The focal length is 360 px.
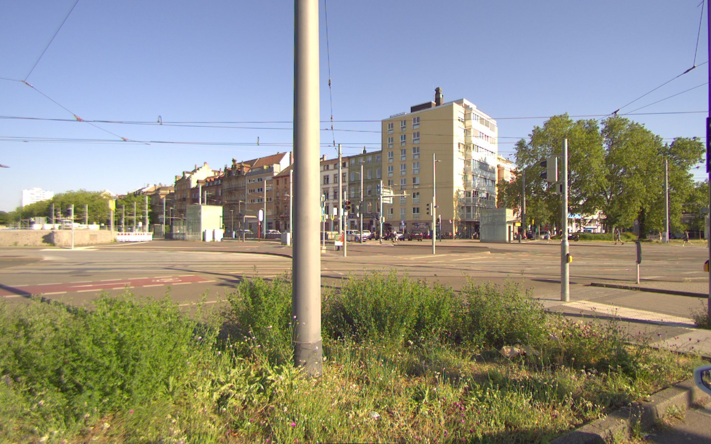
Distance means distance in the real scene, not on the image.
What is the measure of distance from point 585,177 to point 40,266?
252 ft

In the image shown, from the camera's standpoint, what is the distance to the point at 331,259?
1770cm

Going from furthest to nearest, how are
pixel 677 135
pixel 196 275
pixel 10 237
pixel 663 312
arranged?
pixel 677 135, pixel 10 237, pixel 196 275, pixel 663 312

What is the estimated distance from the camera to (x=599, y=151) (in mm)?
55002

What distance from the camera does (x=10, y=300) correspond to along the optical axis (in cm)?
734

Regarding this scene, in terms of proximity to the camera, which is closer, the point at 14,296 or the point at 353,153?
the point at 14,296

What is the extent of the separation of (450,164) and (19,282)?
60.0 metres

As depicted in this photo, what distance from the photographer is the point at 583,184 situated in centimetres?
5672

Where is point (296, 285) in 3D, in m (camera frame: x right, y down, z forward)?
(-1.63, 1.53, 9.52)

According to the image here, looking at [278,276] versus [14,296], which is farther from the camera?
[14,296]

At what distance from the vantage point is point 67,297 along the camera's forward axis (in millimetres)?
7868

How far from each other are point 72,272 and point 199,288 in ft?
21.0

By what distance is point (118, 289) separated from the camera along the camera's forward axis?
8663 millimetres

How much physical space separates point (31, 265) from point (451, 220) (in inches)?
2238

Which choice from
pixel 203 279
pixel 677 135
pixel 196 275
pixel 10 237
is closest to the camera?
pixel 203 279

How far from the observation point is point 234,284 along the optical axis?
9.86m

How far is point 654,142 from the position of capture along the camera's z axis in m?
65.1

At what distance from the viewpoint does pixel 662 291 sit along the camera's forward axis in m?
8.92

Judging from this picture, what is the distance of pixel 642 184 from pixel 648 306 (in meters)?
68.6

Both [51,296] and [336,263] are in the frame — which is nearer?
[51,296]

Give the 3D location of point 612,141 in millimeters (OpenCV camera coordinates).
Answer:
(42948, -13500, 61509)

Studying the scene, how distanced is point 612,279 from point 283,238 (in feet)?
96.9

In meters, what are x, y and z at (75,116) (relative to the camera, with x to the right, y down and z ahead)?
(-10.55, -3.89, 13.61)
